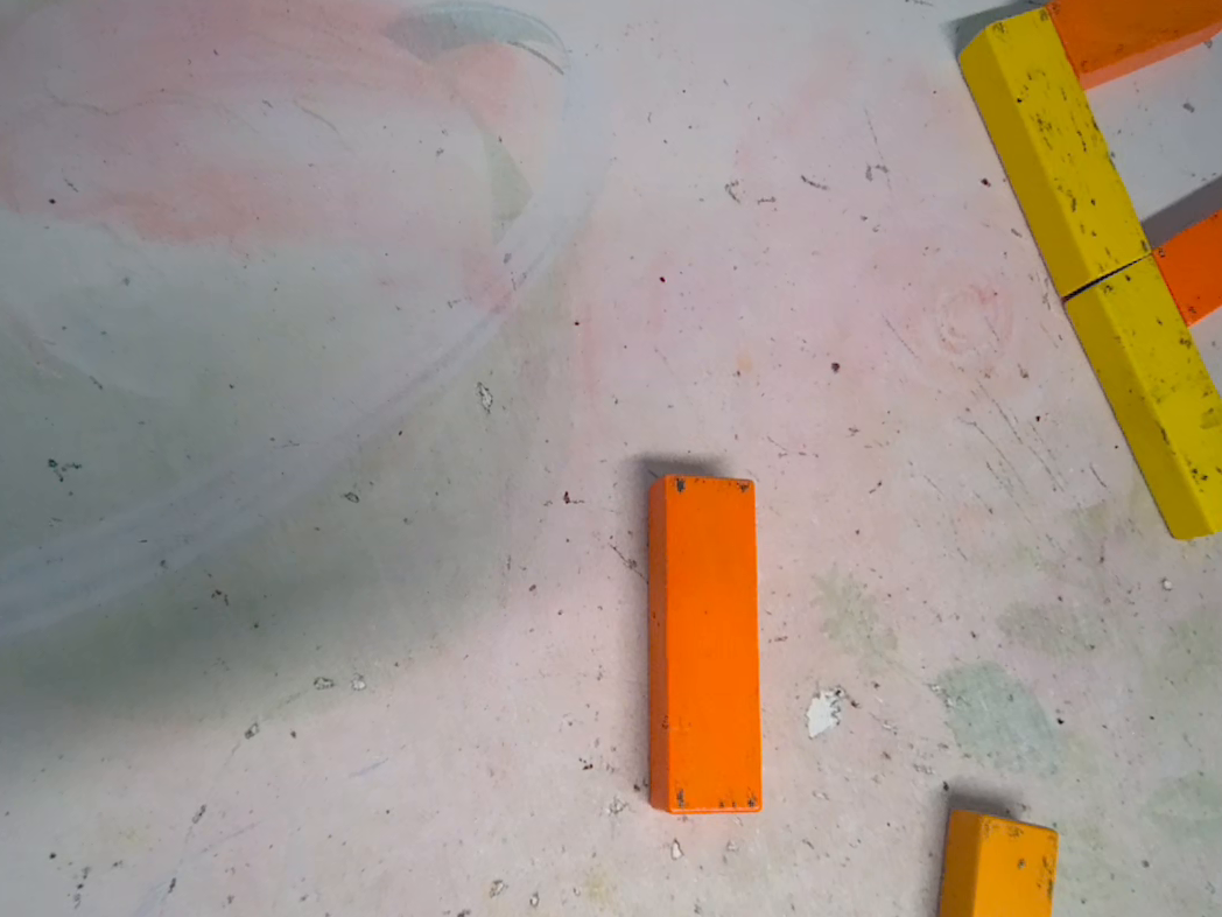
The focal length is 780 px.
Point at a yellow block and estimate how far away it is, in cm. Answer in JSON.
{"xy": [1017, 67], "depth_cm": 26.5}
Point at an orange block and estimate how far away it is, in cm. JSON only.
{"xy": [706, 708], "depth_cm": 21.7}
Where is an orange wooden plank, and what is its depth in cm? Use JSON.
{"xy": [1001, 860], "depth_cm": 23.2}
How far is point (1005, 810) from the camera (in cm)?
24.9
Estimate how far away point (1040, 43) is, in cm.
26.7
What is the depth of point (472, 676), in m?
0.22
